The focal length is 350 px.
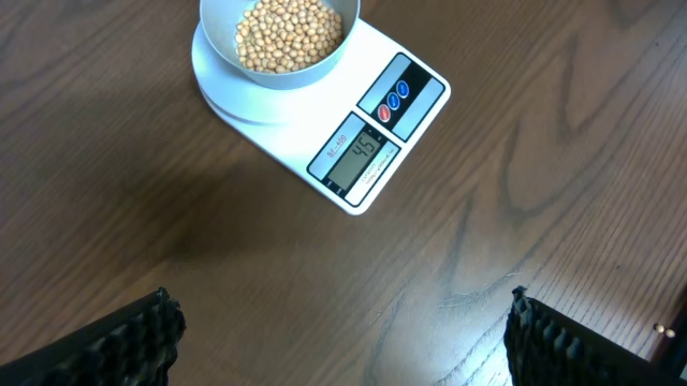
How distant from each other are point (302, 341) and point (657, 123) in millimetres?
385

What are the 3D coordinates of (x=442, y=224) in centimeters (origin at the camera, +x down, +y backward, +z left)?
(2.7, -30.9, -8.6)

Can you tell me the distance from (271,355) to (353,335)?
0.070 meters

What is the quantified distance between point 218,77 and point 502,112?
0.260 metres

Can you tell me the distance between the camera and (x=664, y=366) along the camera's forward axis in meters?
0.285

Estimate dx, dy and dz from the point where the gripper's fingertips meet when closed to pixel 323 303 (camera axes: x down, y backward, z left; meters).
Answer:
(0.060, -0.200, 0.018)

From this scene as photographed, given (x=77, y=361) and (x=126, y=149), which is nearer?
(x=77, y=361)

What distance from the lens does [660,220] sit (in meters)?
0.310

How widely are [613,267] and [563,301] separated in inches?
2.20

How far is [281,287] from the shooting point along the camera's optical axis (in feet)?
0.978

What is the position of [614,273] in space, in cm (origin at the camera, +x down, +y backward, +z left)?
(7.0, -30.1, -23.4)

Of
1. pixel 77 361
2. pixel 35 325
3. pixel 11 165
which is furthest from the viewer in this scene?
pixel 11 165

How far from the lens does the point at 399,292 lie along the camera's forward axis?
0.976 ft

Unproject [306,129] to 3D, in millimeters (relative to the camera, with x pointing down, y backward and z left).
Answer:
(-56, -301, 34)

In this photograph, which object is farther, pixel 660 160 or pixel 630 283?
pixel 660 160

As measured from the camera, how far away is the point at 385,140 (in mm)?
307

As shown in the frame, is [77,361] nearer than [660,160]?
Yes

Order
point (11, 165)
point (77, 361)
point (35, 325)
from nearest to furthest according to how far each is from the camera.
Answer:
point (77, 361), point (35, 325), point (11, 165)

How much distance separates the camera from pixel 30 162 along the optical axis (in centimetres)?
32.0

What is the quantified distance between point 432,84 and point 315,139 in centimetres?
11.9

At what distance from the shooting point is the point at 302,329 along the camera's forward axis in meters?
0.291

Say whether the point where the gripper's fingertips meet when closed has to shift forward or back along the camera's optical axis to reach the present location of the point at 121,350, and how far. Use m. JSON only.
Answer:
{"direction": "back", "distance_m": 0.020}

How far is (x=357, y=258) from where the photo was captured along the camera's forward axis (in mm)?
303

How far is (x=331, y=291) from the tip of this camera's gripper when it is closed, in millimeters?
209

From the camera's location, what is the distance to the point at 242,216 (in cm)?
31.0

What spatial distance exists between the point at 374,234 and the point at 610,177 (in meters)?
0.225

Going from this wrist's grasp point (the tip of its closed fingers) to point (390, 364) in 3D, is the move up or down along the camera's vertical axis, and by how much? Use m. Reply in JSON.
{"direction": "down", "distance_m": 0.107}
